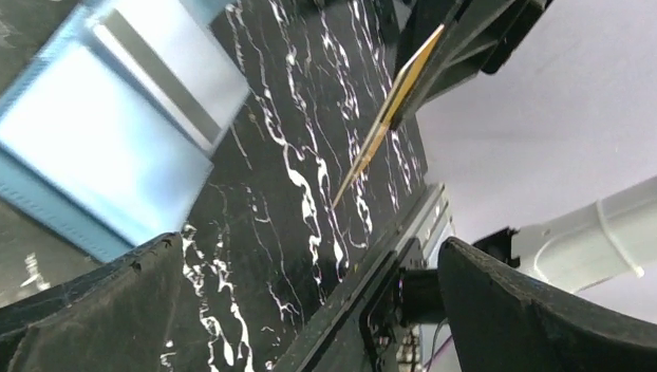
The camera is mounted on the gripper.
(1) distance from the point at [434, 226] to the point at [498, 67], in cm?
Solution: approximately 45.1cm
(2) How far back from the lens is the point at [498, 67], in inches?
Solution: approximately 10.5in
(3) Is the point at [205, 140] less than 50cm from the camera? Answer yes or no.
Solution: yes
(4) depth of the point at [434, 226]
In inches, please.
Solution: approximately 27.3in
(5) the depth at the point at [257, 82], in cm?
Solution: approximately 34.2cm
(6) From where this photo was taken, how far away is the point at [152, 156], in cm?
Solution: approximately 22.8cm
